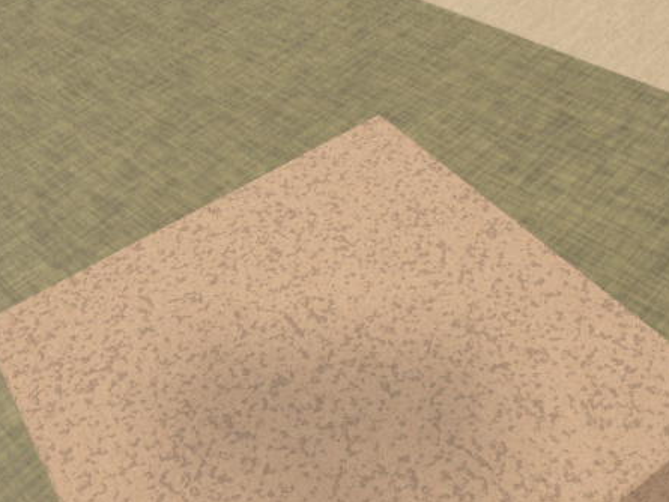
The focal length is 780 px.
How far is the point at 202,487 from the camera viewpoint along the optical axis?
0.15 metres

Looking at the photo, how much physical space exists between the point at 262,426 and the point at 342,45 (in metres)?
0.29

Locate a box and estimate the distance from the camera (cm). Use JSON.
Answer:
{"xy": [358, 394], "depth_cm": 15.5}

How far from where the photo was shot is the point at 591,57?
6.153 feet

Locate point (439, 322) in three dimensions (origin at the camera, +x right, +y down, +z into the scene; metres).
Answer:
(0.022, 0.015, 0.165)

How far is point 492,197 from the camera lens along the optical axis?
32.0 cm

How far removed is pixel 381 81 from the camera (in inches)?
15.06

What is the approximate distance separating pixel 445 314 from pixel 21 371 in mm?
92

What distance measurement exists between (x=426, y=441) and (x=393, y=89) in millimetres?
258

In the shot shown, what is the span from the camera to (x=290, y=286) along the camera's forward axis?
0.18m

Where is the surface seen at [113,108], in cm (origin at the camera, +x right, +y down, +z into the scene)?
(-11.1, -7.1, 39.3)

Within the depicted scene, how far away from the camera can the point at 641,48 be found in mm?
1877

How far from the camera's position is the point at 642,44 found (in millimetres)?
1888

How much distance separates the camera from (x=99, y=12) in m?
0.46
